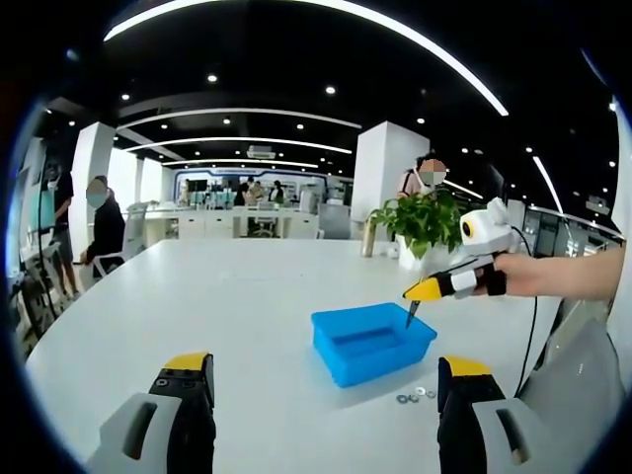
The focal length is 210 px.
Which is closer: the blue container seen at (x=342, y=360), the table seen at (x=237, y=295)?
blue container
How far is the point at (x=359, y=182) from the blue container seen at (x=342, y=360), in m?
3.518
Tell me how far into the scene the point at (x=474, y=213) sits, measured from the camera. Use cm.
23.5
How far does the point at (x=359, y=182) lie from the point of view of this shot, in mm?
3404
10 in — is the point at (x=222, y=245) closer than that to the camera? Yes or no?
no
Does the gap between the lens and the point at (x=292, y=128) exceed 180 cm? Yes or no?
yes
